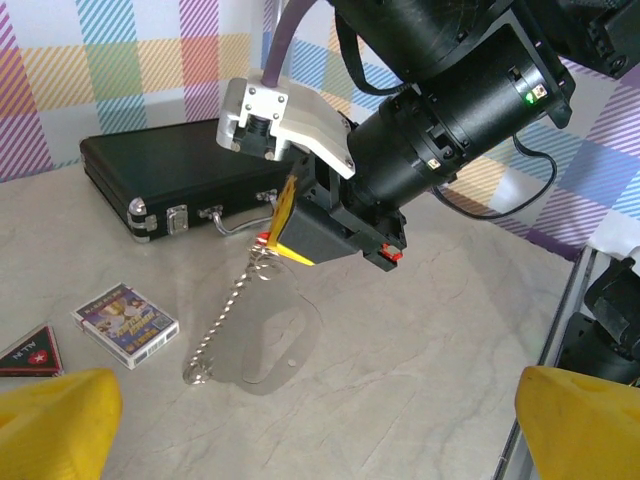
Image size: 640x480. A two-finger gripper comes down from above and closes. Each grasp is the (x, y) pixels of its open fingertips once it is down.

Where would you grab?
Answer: [[90, 352], [158, 303]]

